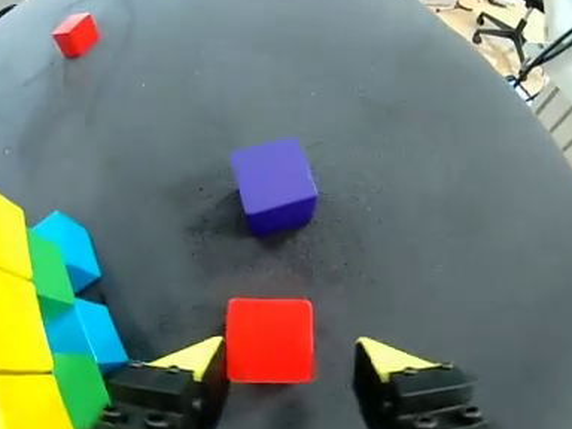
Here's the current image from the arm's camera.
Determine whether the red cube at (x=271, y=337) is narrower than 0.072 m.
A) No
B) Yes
B)
